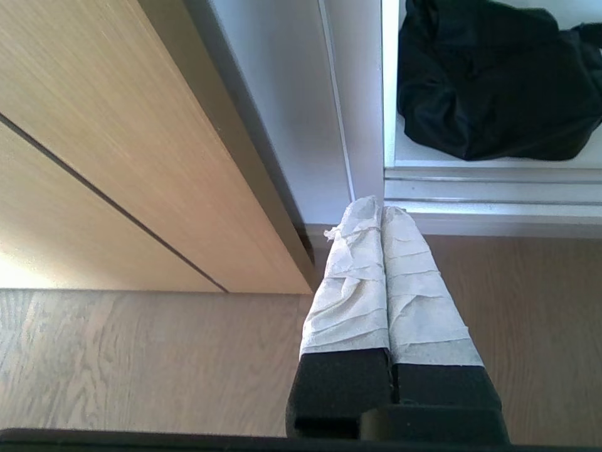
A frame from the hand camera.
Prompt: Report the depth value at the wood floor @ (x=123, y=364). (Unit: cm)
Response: 75.5 cm.

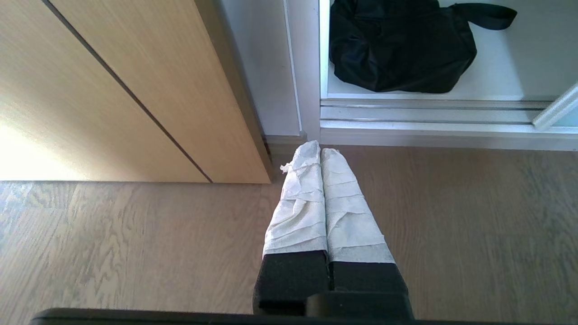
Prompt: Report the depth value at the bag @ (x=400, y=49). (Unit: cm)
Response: 74.0 cm.

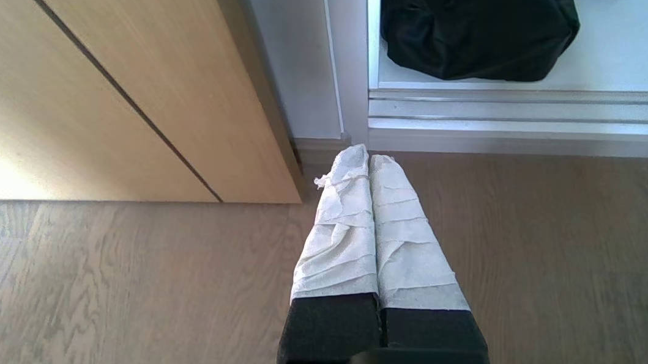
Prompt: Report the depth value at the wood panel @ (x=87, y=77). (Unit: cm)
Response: 42.7 cm.

